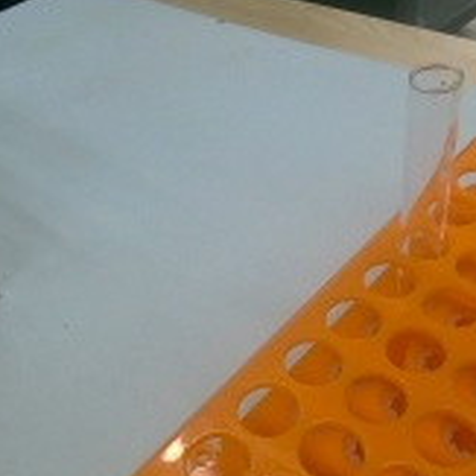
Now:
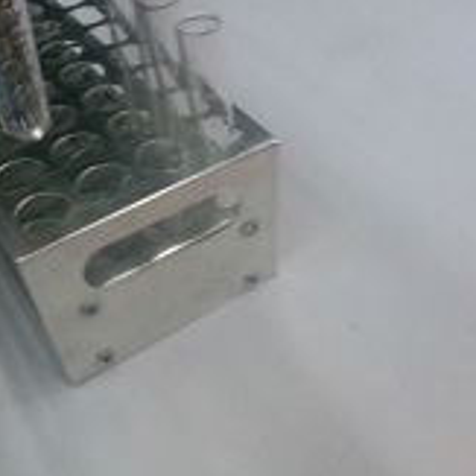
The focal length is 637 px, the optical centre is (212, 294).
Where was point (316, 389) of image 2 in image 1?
[29, 386]
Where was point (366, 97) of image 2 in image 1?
[91, 136]
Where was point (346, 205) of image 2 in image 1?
[66, 228]
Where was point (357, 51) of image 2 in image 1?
[86, 99]
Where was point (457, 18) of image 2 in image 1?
[173, 61]
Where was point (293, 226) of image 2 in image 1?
[19, 254]
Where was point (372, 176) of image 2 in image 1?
[91, 200]
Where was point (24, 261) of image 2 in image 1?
out of view
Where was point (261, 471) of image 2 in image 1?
out of view
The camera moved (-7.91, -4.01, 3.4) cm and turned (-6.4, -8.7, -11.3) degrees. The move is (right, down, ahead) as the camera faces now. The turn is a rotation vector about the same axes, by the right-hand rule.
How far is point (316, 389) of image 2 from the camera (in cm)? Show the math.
Same point in image 1: (29, 386)
Lens distortion: small
With the camera's turn undone = (29, 386) rotated by (6.4, 8.7, 11.3) degrees = (124, 286)
Shift in x = 124 − 316 = -192 px
Pixels from centre = 124 − 212 = -88 px
Depth = (focal length × move right − pixels from centre × move ahead) / shift = (637 × (-7.91) − (-88) × 3.4) / (-192) = (-5038.67 − (-299.2)) / (-192) = -4739.47 / (-192) = 24.7 cm
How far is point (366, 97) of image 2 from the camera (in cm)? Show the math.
Same point in image 1: (91, 136)
Lens distortion: small
With the camera's turn undone = (91, 136) rotated by (6.4, 8.7, 11.3) degrees = (227, 49)
Shift in x = 227 − 366 = -139 px
Pixels from centre = 227 − 212 = 15 px
Depth = (focal length × move right − pixels from centre × move ahead) / shift = (637 × (-7.91) − 15 × 3.4) / (-139) = (-5038.67 − 51) / (-139) = -5089.67 / (-139) = 36.6 cm
